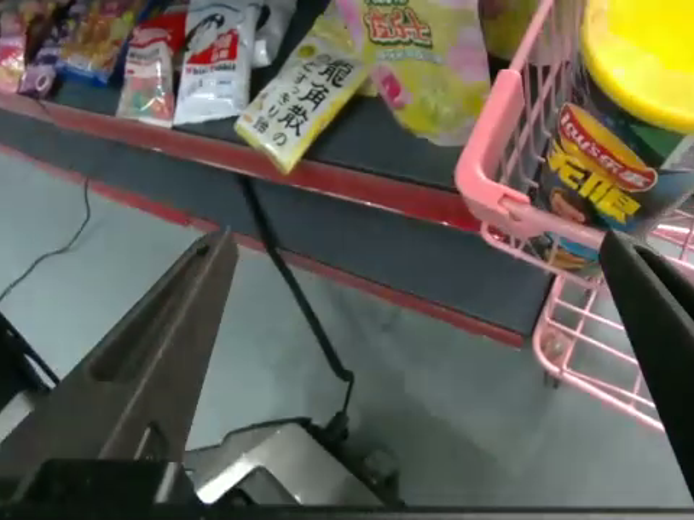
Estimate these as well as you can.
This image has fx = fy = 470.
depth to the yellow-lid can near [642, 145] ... 14 cm
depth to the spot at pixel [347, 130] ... 56 cm
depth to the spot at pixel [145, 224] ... 136 cm
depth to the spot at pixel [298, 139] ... 56 cm
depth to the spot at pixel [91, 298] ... 140 cm
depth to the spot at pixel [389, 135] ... 54 cm
